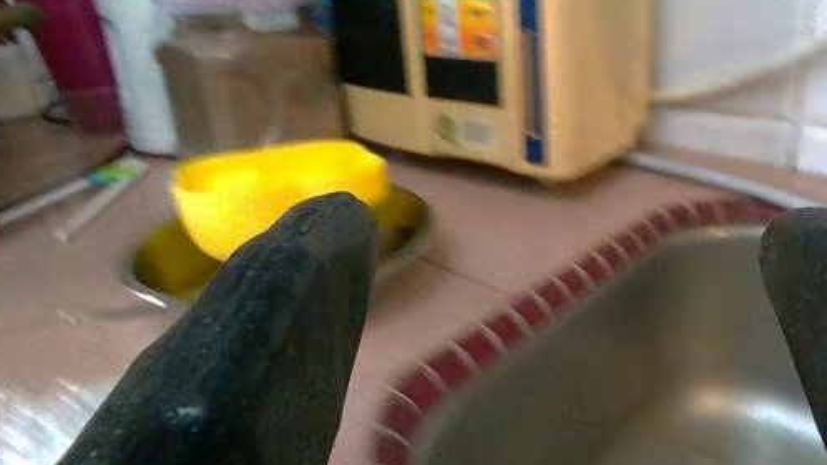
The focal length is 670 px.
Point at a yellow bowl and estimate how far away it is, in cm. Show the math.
Pixel: (229, 196)
Endpoints: (181, 219), (371, 152)
Size in the image = sqrt((371 - 181)^2 + (219 - 152)^2) = 201 px
Physical size: about 10.1 cm
Depth = focal length * physical size / size in the image = 670 * 10.1 / 201 = 33.7 cm
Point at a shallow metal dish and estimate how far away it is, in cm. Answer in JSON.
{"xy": [166, 271], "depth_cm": 34.3}
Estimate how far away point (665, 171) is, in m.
0.48
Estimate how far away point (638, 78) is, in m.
0.48
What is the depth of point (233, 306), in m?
0.07
